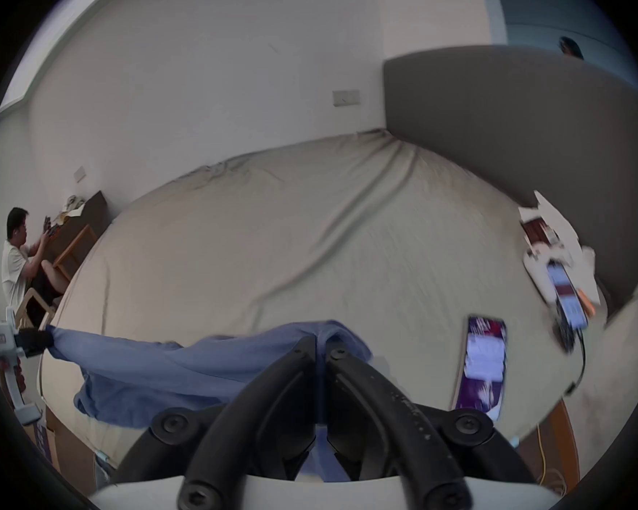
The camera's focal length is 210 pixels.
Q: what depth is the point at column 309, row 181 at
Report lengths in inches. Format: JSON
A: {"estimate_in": 26.4}
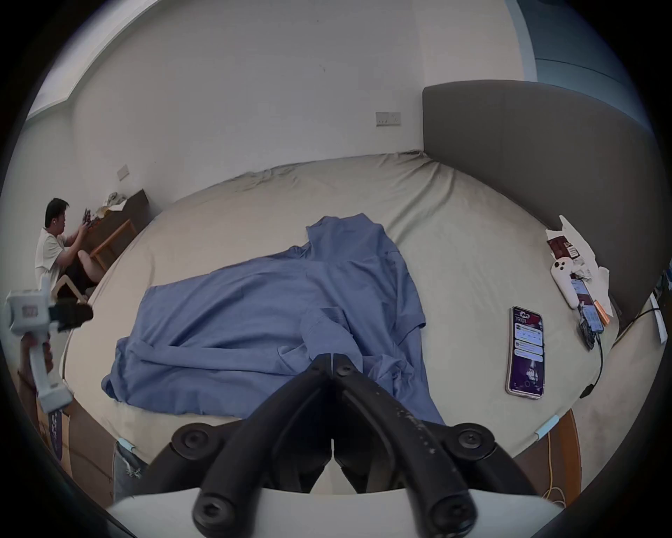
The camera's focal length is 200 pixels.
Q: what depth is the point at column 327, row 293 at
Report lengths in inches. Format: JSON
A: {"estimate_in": 12.4}
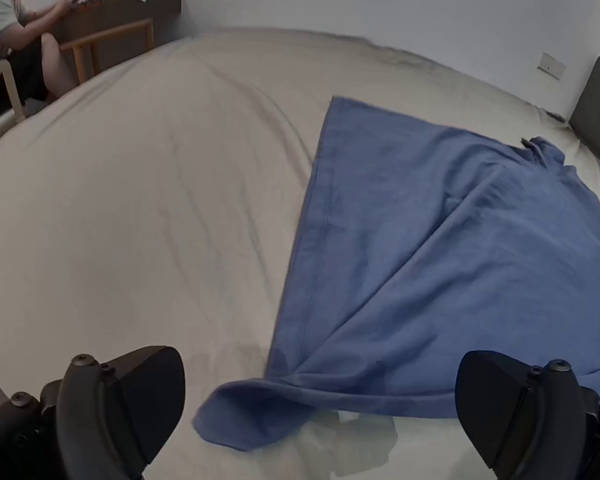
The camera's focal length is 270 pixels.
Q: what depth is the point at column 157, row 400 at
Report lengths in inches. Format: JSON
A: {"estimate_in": 2.8}
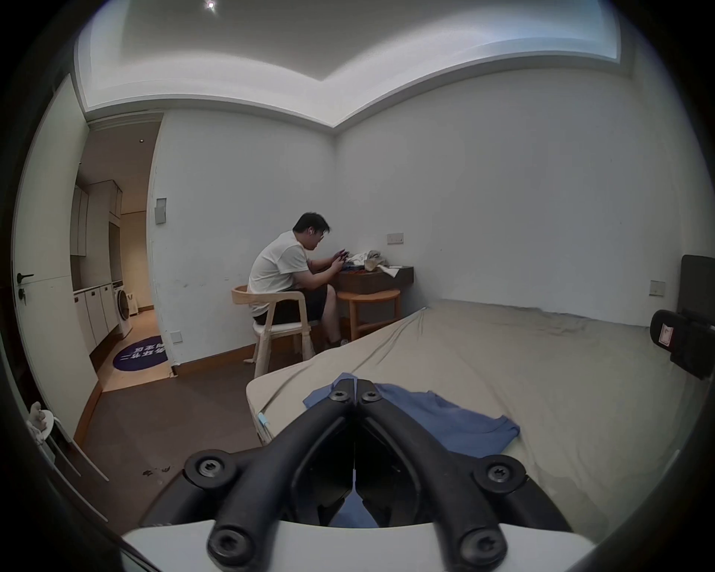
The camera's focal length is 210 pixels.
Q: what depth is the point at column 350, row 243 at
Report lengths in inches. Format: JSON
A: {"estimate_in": 88.6}
